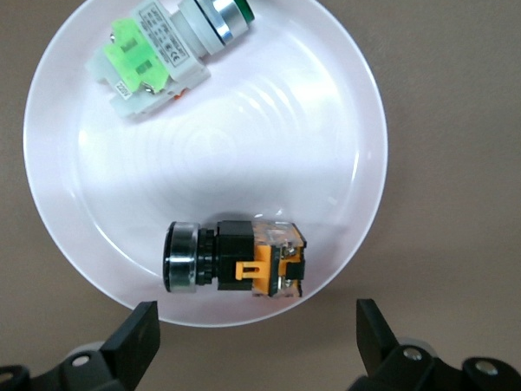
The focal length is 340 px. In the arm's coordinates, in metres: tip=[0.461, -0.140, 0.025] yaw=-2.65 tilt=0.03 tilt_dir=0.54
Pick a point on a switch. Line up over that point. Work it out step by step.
Switch: pixel (235, 256)
Spot straight below the gripper: (257, 302)
Error right in the image ≈ -0.009 m
Error up in the image ≈ 0.025 m
Image right, in the arm's axes = (cos(yaw), sin(yaw)) = (cos(-2.65), sin(-2.65)) = (-0.882, -0.472)
Image up, in the arm's axes = (-sin(yaw), cos(yaw)) = (0.472, -0.882)
Move = error right · image right + error up · image up = -0.009 · (-0.882, -0.472) + 0.025 · (0.472, -0.882) = (0.020, -0.018) m
Target = tip + move = (0.461, -0.140) + (0.020, -0.018) = (0.481, -0.158) m
Length of the move = √(0.020² + (-0.018)²) = 0.027 m
Lined up before the move (within 0.02 m)? 0.027 ≥ 0.02, so no
